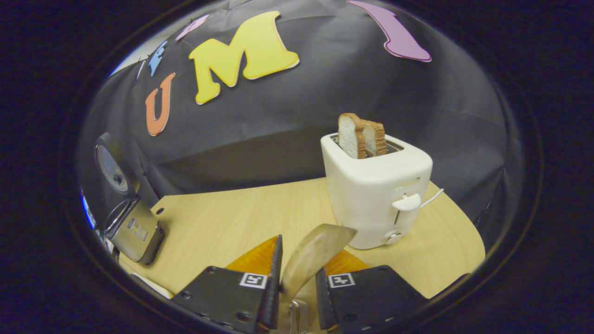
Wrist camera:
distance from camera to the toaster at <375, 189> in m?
Approx. 0.130 meters.
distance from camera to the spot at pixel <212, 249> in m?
Approx. 0.256 meters.
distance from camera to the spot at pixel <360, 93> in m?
Approx. 0.270 meters.
